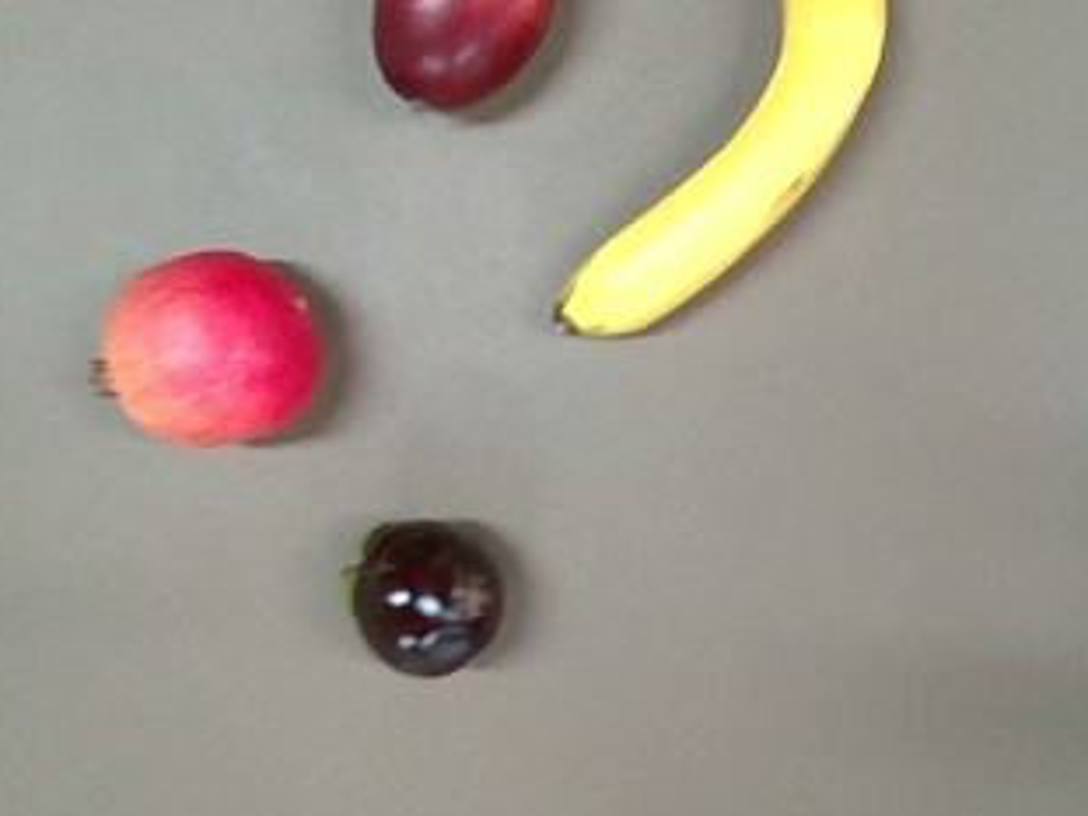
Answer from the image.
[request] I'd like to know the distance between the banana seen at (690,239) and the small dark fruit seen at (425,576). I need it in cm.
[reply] 16 centimetres
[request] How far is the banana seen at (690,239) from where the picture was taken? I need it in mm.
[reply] 504 millimetres
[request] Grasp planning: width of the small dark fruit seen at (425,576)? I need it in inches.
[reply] 2 inches
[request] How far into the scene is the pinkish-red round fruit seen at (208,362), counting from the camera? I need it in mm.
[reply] 500 millimetres
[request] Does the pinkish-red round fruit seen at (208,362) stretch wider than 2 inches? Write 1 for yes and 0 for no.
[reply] 1
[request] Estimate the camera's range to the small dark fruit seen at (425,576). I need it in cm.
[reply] 52 centimetres
